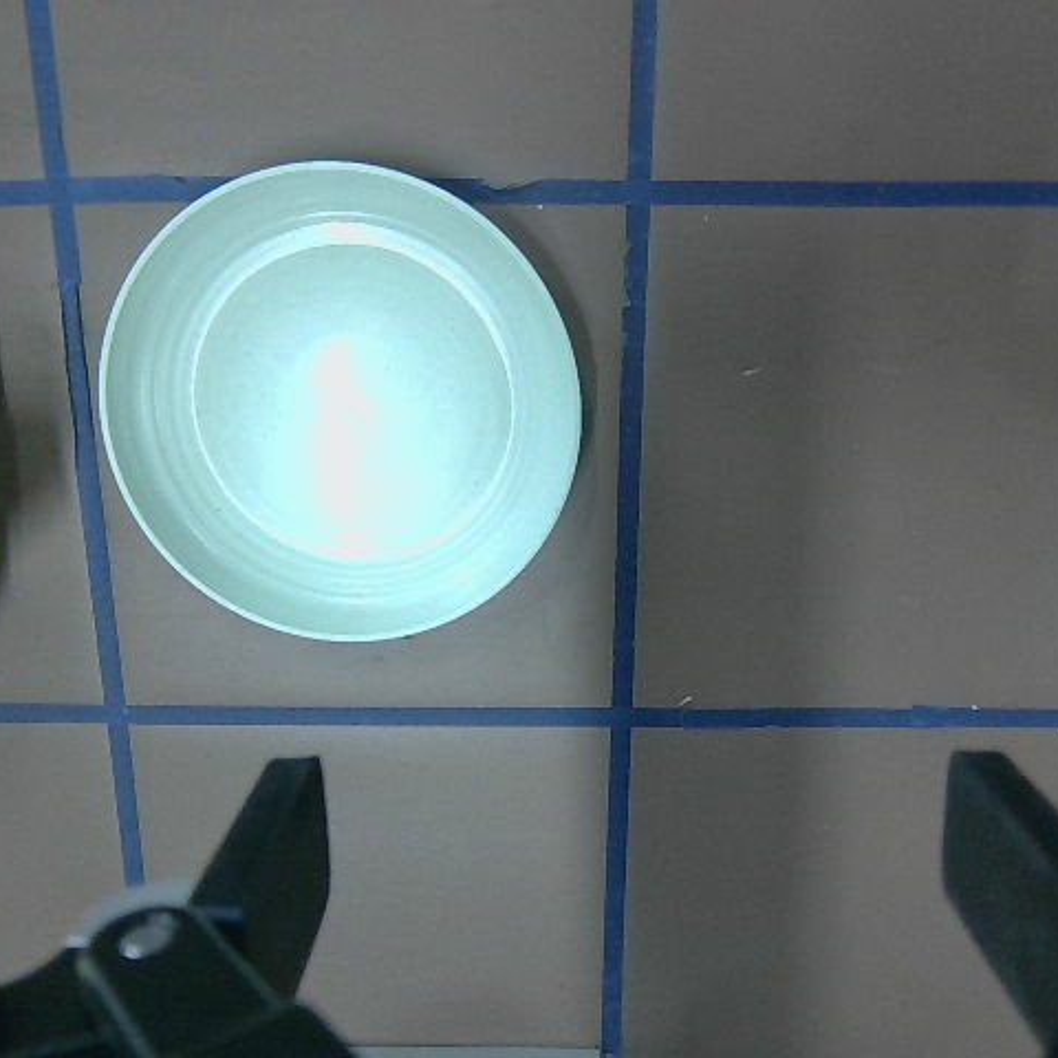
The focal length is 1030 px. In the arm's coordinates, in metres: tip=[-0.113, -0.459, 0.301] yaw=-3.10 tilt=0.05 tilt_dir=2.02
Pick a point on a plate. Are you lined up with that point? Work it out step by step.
Plate: at (344, 397)
Spot straight below the gripper: (587, 441)
Error right in the image ≈ -0.104 m
Error up in the image ≈ 0.022 m
Image right, in the arm's axes = (cos(yaw), sin(yaw)) = (cos(-3.10), sin(-3.10)) = (-0.999, -0.042)
Image up, in the arm's axes = (-sin(yaw), cos(yaw)) = (0.042, -0.999)
Move = error right × image right + error up × image up = -0.104 × (-0.999, -0.042) + 0.022 × (0.042, -0.999) = (0.105, -0.018) m
Goal = tip + move = (-0.113, -0.459) + (0.105, -0.018) = (-0.008, -0.477) m
Length of the move = √(0.105² + (-0.018)²) = 0.107 m
Lined up (within 0.02 m)? 0.107 ≥ 0.02, so no
